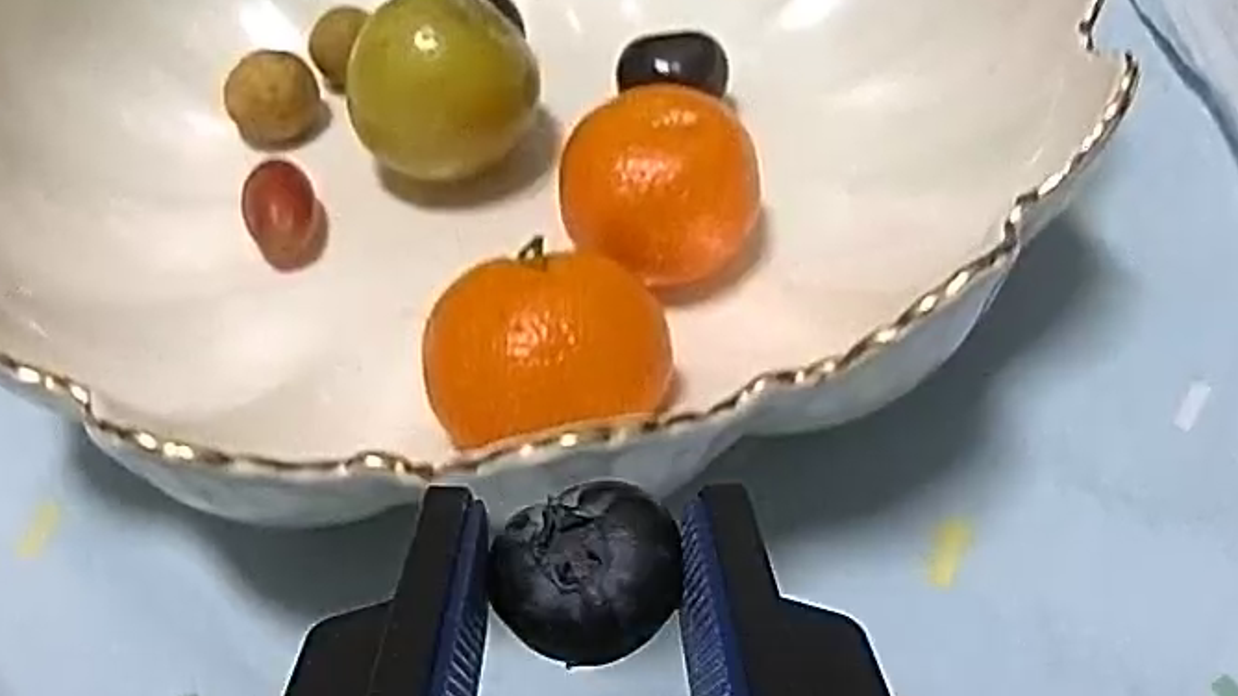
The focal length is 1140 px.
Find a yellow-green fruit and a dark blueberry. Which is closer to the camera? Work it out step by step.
Yellow-green fruit: pixel (446, 84), depth ≈ 26.3 cm
Dark blueberry: pixel (589, 569), depth ≈ 11.4 cm
Comparison: 11.4 < 26.3
Answer: dark blueberry
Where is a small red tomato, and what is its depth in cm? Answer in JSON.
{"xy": [282, 200], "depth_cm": 27.0}
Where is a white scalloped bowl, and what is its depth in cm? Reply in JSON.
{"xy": [918, 76], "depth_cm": 27.9}
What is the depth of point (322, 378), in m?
0.244
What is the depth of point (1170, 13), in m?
0.314
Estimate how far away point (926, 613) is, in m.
0.193
